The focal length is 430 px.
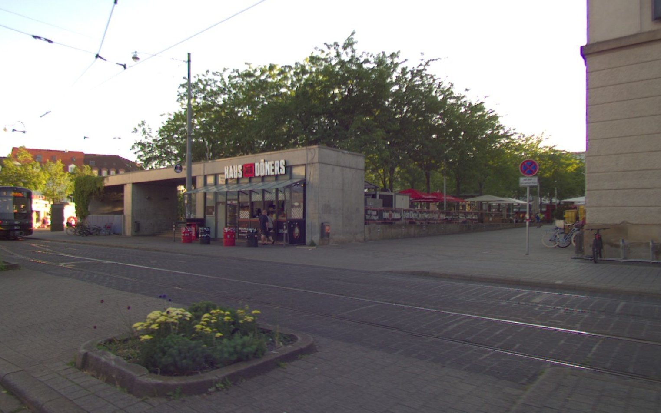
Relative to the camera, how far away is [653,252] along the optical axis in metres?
13.3

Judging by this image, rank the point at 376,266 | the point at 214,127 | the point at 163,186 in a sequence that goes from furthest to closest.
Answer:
the point at 163,186, the point at 214,127, the point at 376,266

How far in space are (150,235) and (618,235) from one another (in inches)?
1169

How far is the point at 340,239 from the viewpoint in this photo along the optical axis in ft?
72.0

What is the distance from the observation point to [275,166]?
2216 centimetres

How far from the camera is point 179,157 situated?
3921cm

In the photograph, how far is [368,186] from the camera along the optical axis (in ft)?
86.0

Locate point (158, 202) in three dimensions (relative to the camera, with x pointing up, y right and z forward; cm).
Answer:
(33, -1368, 3355)

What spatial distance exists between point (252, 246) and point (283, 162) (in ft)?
15.3

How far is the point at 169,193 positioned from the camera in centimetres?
3437

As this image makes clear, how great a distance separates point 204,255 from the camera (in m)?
16.5

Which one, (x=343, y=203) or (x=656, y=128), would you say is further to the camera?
(x=343, y=203)

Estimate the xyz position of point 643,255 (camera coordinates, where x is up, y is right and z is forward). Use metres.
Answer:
(-1.47, 9.57, 14.04)

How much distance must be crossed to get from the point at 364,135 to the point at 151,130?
2259cm

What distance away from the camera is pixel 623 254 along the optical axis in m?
13.7

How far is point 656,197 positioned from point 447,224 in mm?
19485

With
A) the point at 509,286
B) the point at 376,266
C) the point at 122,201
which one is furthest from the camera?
the point at 122,201

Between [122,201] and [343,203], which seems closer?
[343,203]

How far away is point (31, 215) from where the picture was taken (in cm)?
2660

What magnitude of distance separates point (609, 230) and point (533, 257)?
235cm

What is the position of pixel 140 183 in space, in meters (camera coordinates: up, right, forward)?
(1.68, -14.55, 32.24)

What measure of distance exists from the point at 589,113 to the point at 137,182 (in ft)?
92.2

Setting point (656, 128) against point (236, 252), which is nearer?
point (656, 128)
